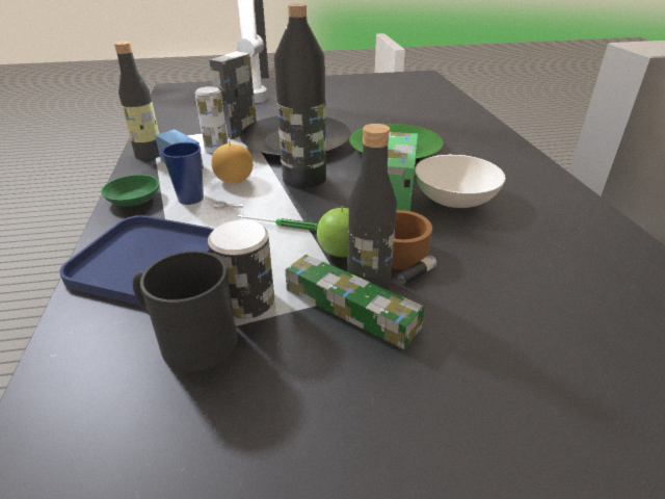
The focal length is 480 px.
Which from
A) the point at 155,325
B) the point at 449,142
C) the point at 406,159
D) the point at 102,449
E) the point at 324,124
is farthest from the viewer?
the point at 449,142

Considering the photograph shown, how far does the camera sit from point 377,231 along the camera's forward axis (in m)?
0.584

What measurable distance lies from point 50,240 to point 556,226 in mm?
2061

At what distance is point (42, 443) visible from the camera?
1.552ft

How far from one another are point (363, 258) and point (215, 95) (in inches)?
22.47

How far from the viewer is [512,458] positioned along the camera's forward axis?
45.7cm

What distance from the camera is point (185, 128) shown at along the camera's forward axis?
118.3 cm

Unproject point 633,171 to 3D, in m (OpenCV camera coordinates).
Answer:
(1.056, -0.276, 1.671)

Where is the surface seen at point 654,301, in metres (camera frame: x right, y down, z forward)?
(0.434, 0.071, 0.642)

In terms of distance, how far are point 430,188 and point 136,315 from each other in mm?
503

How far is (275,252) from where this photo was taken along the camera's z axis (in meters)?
0.742

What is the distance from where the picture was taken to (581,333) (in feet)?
1.950

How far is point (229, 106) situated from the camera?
1.075 metres

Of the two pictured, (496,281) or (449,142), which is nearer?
(496,281)

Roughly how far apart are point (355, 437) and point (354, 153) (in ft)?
2.302

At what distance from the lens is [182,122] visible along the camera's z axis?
122.0 centimetres

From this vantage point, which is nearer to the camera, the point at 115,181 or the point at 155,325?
the point at 155,325
